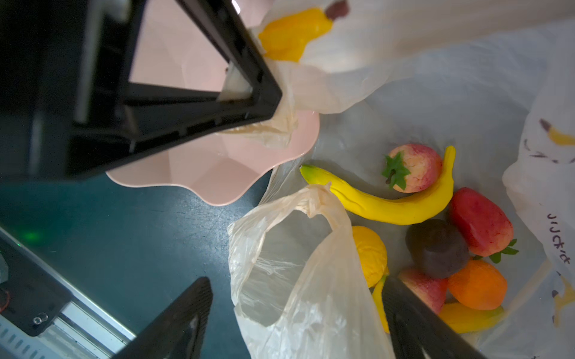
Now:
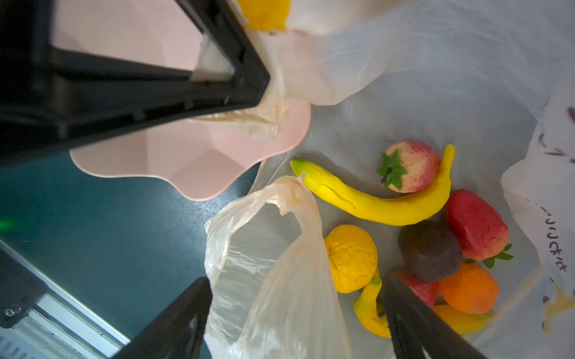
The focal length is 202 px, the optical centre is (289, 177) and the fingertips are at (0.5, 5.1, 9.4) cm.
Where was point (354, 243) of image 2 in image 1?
[363, 243]
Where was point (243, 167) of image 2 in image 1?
[258, 174]
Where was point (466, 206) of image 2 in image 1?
[469, 204]
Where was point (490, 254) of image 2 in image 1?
[495, 250]
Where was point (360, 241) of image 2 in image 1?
[369, 240]
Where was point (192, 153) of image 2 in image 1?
[210, 163]
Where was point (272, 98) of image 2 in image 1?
[284, 111]
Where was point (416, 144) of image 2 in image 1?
[417, 146]
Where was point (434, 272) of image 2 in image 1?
[442, 269]
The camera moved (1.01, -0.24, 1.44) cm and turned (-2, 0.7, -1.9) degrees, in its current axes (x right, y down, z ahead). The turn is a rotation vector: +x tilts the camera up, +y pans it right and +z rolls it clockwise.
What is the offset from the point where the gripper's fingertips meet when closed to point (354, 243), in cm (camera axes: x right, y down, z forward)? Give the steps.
Same point in image 1: (363, 243)
Lens distortion: small
Corrected for the turn = (363, 243) rotated by (2, -0.7, 1.9) degrees = (357, 237)
Shift in y = 237 - 243 = -6 px, too small to triangulate
Estimated depth ≈ 21.7 cm
Right of the camera ≈ 7.0 cm
Down from the camera ≈ 6.7 cm
From the fingertips = (right, down, depth) - fingertips = (7.0, 6.7, 21.7) - (0.5, 5.1, 9.4) = (6.5, 1.6, 12.3) cm
Between the fingers? no
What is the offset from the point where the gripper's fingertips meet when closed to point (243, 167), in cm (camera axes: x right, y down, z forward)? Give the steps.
Same point in image 1: (258, 174)
Lens distortion: small
Corrected for the turn = (258, 174) rotated by (2, -0.7, 1.9) degrees = (256, 166)
Shift in x = 256 - 243 = 13 px
Pixels from centre = 256 - 289 = -33 px
Depth = (focal length · move right - pixels from centre · move ahead) / shift = (202 · 1.01 - (-33) · 1.44) / 13 = (204.02 - (-47.52)) / 13 = 251.54 / 13 = 19.3 cm
Right of the camera = (x - centre x) · depth / focal length = (243 - 289) · 19.3 / 202 = -4.4 cm
Down from the camera = (y - centre y) · depth / focal length = (167 - 177) · 19.3 / 202 = -1.0 cm
From the fingertips = (right, down, depth) - fingertips = (-4.4, -1.0, 19.3) - (0.5, 5.1, 9.4) = (-4.9, -6.1, 9.9) cm
Between the fingers? no
